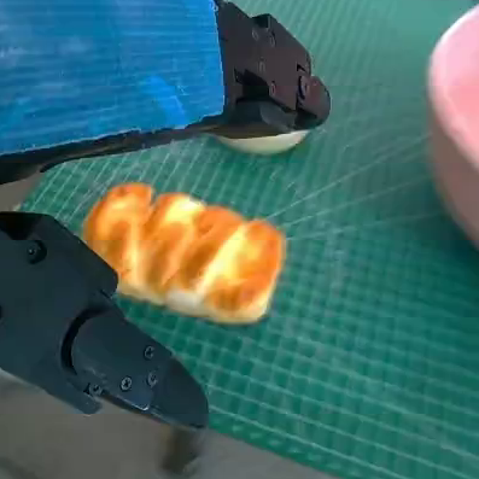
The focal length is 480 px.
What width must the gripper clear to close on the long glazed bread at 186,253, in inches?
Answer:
2.4 inches.
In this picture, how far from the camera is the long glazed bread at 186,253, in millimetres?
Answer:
243 millimetres.
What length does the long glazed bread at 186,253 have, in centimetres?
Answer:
10.8 centimetres.
